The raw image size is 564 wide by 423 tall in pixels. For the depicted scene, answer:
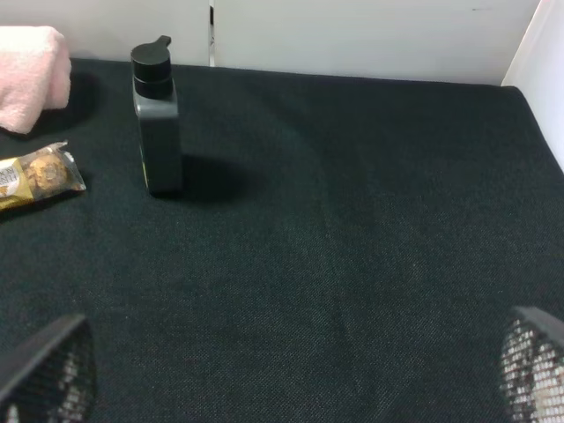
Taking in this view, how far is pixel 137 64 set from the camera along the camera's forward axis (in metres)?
0.433

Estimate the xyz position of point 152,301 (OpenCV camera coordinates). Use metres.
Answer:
(-0.105, 0.071, 0.436)

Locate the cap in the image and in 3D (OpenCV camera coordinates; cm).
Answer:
[152,64], at (-10.4, -12.2, 43.2)

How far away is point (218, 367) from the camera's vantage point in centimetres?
40.3

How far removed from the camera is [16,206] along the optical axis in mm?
491

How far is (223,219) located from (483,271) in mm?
245

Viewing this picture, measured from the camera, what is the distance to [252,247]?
0.486m

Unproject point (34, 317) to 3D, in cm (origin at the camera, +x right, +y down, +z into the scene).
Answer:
(-19.1, 8.0, 41.7)

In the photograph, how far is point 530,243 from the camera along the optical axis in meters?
0.520

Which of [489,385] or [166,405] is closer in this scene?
[166,405]

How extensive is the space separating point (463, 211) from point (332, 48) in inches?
11.03

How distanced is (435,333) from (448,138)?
271 millimetres

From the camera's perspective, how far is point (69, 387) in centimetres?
9.6

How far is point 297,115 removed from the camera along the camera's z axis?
0.631m

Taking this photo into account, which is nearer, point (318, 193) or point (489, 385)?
point (489, 385)

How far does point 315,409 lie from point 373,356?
0.065m

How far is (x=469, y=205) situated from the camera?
550 millimetres

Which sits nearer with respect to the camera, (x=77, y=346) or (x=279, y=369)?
(x=77, y=346)
